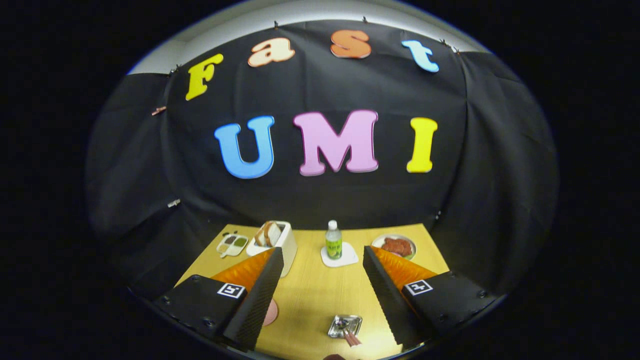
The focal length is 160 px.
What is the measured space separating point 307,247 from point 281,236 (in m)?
0.200

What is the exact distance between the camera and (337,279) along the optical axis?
51.3 centimetres

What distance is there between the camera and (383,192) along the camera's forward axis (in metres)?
0.766

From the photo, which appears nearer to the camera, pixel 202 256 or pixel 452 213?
pixel 202 256

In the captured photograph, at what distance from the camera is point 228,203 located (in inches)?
33.70

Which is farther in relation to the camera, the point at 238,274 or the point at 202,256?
the point at 202,256

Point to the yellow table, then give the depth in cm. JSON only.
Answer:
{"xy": [310, 295], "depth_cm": 44.7}

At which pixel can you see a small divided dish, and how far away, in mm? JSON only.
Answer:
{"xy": [231, 245], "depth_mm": 717}

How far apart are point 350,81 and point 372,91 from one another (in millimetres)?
105

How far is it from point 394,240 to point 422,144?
20.30 inches

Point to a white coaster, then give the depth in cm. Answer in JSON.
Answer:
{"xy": [344, 260], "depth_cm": 59.9}

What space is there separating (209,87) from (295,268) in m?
1.114

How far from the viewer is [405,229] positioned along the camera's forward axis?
753mm

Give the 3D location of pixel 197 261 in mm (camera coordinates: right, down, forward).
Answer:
(-656, 447, 569)

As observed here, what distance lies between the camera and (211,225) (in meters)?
0.964

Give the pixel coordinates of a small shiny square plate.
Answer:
(345, 325)

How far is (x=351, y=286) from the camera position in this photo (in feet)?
1.551

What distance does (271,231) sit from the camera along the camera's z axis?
0.560 metres

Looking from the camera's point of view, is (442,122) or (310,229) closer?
(442,122)

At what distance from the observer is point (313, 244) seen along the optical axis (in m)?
0.732

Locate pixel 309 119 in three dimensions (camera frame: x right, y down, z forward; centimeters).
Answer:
(-6.2, -32.4, 63.7)

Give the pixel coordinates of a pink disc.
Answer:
(270, 312)
